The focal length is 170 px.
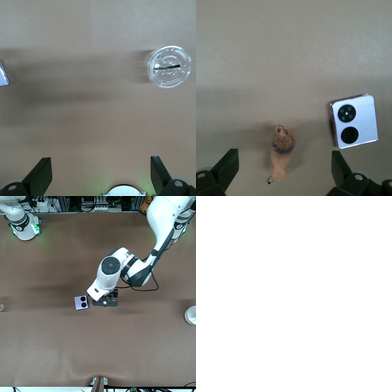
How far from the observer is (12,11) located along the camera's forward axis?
50.5 centimetres

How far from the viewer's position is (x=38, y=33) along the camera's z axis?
1.695 feet

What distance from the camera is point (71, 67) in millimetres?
540

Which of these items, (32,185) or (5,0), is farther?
(5,0)

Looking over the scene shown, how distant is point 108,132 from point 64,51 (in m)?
0.313

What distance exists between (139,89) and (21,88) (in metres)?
0.391

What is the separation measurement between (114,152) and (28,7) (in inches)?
21.59

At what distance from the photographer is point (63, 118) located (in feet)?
1.985

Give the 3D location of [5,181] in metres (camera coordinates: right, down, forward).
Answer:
(-0.393, 0.356, 0.742)

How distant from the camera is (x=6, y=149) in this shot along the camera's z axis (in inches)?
26.88

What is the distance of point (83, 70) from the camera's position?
21.20 inches

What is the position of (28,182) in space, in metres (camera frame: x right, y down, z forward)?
(-0.047, 0.057, 0.117)

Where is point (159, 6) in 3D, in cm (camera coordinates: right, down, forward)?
(17.1, -25.3, 45.1)

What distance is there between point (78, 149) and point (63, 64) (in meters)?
0.317

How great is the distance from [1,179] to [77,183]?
1.058ft

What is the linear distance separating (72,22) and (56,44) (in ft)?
0.269

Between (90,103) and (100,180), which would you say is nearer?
(90,103)

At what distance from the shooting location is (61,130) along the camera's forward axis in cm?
62.3

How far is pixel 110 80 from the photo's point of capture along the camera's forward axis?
53.8cm

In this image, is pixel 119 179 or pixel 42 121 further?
pixel 119 179

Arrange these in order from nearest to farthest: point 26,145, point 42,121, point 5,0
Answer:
point 5,0 < point 42,121 < point 26,145

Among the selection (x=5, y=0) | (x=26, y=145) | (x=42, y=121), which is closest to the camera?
(x=5, y=0)

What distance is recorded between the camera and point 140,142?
60.3cm
